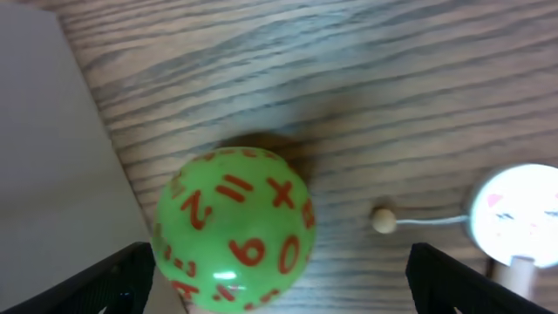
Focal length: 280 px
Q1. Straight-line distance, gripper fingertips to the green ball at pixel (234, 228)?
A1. around 0.02 m

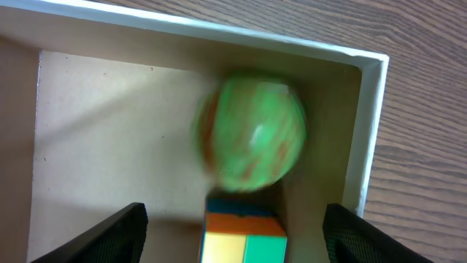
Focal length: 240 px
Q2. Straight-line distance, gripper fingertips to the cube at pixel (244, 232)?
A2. around 0.05 m

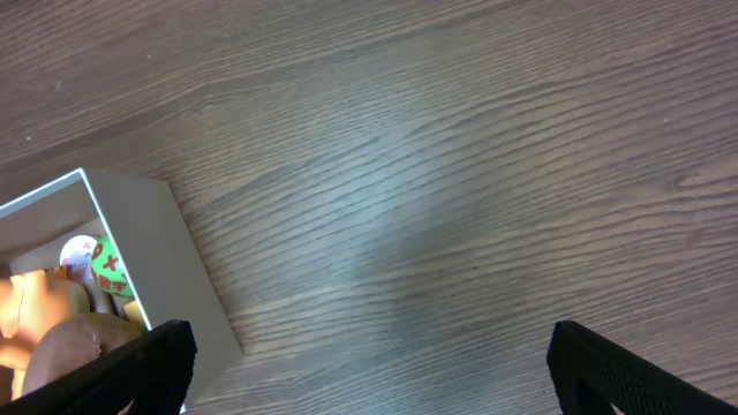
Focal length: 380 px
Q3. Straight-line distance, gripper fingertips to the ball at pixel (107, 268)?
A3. around 0.29 m

